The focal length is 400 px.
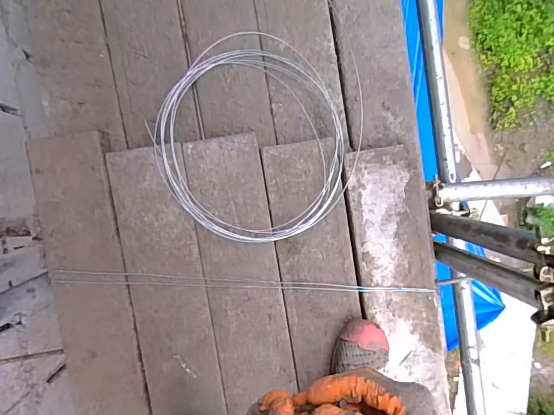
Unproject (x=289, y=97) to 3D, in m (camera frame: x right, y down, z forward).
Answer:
(0.028, -0.239, 0.867)

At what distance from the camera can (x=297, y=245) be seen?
0.82 meters

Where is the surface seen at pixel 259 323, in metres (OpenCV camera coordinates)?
(-0.035, 0.243, 0.837)

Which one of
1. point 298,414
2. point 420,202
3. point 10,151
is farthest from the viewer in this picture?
point 10,151

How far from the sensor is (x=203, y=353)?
2.769ft

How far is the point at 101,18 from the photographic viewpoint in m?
0.85

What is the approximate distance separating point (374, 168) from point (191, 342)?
0.52m

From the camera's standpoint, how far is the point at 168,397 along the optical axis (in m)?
0.85

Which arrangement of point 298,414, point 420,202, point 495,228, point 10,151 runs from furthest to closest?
point 10,151 → point 420,202 → point 495,228 → point 298,414

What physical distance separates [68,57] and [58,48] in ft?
0.09

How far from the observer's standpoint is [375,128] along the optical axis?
85.6 centimetres

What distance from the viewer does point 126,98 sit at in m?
0.87

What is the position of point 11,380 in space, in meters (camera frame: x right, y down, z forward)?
(-0.718, 0.470, 1.114)

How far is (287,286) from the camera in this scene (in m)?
0.83

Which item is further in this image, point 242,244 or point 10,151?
point 10,151

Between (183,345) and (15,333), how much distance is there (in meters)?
0.64

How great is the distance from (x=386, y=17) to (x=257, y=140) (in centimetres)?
37.5

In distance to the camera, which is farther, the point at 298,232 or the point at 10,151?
the point at 10,151

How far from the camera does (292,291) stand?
834mm

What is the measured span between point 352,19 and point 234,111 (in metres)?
0.32

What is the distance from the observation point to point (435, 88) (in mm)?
973

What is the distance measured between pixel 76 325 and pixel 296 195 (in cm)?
52.9

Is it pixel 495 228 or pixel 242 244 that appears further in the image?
pixel 242 244
